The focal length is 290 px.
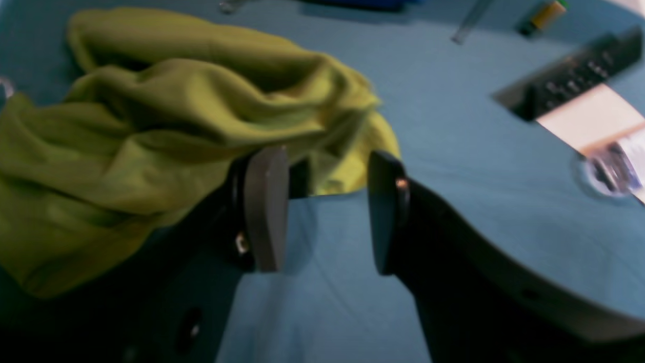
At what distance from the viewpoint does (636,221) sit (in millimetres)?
255

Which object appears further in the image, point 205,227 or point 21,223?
point 21,223

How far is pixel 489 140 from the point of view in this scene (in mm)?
279

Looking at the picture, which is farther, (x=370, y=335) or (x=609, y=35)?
(x=609, y=35)

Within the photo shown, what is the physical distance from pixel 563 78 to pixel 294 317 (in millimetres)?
354

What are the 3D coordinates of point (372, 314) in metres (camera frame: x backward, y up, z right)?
(-0.244, -0.113, 0.042)

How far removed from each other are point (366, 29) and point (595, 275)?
32.0cm

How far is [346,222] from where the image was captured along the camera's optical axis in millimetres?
263

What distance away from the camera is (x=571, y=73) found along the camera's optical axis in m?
0.29

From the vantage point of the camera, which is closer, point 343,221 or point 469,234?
point 469,234

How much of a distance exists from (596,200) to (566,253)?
0.201ft

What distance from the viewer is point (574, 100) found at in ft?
0.94

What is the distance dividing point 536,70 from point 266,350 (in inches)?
14.85

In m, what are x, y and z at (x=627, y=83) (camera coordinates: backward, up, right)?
(-0.290, 0.101, 0.316)

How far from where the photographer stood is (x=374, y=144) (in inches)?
10.72

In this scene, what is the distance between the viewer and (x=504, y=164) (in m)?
0.27

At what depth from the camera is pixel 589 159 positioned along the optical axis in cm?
27.1

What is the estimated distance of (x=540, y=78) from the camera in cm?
29.5

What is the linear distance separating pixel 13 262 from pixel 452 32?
47.1 centimetres

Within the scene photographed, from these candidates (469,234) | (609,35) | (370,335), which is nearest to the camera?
(469,234)

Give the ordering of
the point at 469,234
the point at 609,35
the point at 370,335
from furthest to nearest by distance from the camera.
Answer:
1. the point at 609,35
2. the point at 370,335
3. the point at 469,234

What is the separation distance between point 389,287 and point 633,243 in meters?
0.22

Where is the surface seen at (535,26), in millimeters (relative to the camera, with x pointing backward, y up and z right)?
(-308, 168, 230)
